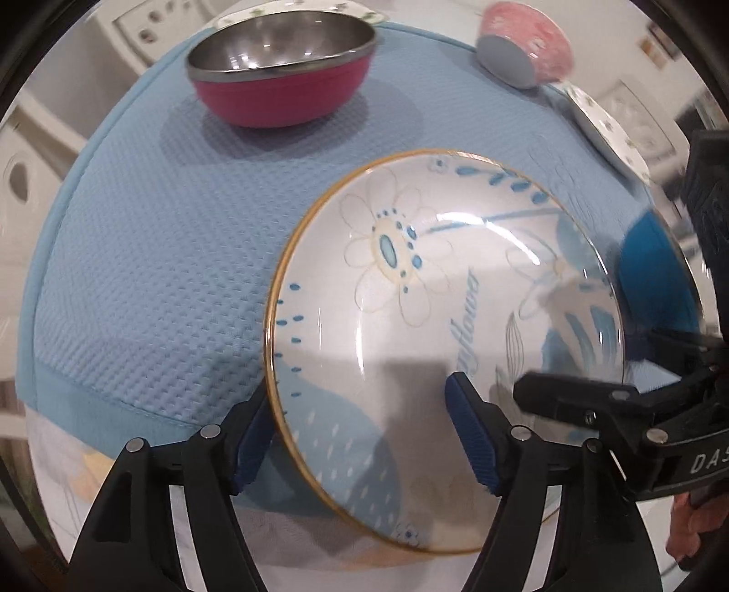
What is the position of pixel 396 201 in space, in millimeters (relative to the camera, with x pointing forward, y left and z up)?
(121, -15, 47)

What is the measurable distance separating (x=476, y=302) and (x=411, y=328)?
38 mm

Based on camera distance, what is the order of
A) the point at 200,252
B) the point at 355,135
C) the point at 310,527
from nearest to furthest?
the point at 310,527
the point at 200,252
the point at 355,135

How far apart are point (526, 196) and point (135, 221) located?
226 millimetres

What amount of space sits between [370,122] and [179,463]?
0.638ft

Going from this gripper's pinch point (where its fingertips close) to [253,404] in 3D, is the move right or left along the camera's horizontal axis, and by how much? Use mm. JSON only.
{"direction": "left", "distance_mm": 37}

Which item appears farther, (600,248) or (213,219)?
(600,248)

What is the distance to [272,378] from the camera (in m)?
0.089

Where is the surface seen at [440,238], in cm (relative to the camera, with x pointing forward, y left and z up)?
(13.1, -3.8, 3.3)

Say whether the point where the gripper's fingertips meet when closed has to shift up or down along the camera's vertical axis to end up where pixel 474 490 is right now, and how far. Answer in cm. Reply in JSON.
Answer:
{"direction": "down", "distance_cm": 5.2}

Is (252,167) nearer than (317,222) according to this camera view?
No

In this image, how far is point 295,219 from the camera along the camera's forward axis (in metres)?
0.125

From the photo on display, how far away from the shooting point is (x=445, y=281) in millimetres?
129

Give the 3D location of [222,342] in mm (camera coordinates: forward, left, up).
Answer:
(107, 59, -16)

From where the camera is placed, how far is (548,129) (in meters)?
0.191

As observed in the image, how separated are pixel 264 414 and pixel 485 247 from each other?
0.130 metres

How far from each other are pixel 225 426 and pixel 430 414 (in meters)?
0.083

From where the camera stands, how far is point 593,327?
13.2 centimetres

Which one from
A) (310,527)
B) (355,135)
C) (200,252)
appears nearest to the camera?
(310,527)

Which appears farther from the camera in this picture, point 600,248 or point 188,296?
point 600,248

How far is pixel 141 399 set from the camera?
0.308 ft

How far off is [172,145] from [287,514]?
21.6 centimetres

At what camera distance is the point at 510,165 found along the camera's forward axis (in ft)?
0.520

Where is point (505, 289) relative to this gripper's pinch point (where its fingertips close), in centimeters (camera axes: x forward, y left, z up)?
(0.4, -7.6, 4.3)

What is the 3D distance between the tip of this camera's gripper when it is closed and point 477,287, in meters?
0.073

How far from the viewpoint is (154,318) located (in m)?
0.105

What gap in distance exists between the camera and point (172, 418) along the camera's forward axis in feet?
0.312
